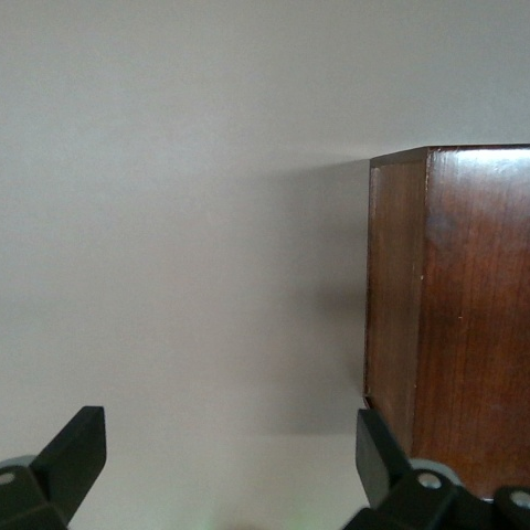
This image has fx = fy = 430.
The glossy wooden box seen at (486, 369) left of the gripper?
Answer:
No
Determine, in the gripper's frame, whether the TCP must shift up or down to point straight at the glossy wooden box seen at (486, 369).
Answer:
down
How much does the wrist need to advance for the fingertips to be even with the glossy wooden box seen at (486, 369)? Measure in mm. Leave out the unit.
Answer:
230
